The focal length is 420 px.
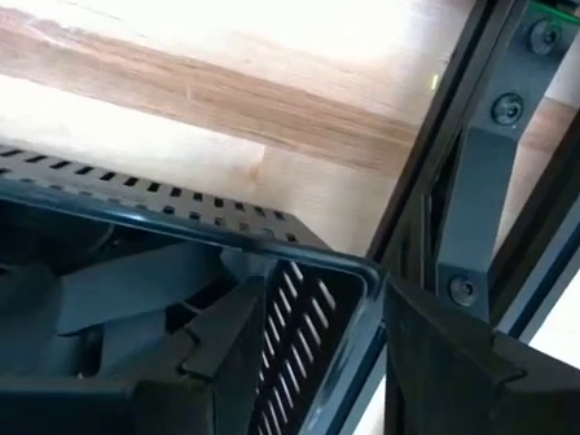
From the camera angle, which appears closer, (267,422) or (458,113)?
(458,113)

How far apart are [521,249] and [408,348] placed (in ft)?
0.333

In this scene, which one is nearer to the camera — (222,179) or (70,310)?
(70,310)

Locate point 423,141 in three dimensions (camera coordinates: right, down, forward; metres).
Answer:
(0.047, -0.026, 0.147)

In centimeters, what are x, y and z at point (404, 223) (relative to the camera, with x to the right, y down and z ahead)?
(4.0, 0.2, 14.6)

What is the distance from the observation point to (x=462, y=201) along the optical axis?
127 millimetres

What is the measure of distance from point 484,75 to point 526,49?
0.039ft

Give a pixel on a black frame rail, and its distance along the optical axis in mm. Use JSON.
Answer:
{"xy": [479, 206], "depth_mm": 128}

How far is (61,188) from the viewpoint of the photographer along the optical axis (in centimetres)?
9.3

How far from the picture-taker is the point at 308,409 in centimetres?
13.1

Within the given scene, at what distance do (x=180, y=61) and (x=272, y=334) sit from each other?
0.332 feet

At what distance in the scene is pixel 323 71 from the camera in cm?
13.8

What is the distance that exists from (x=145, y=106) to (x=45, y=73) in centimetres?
3.0

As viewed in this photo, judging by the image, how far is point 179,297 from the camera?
5.48 inches

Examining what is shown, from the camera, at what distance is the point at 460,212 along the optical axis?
127 millimetres

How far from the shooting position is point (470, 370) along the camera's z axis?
66 millimetres

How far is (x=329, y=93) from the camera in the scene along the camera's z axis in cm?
14.1
